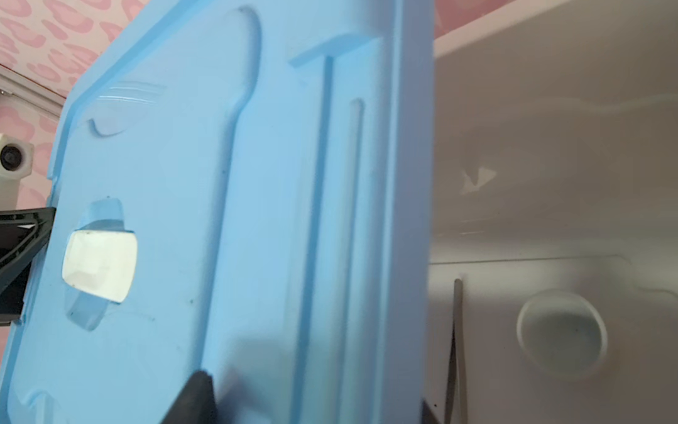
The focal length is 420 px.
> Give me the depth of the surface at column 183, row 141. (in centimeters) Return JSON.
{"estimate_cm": 14.3}
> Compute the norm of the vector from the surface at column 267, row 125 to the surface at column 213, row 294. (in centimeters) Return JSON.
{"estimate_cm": 4.5}
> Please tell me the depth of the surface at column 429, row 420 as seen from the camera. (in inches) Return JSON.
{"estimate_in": 3.3}
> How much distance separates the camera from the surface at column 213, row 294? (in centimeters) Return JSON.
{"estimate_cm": 11.5}
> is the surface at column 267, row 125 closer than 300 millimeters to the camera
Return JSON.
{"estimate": true}
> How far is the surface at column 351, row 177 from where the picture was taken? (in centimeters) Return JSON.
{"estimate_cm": 8.5}
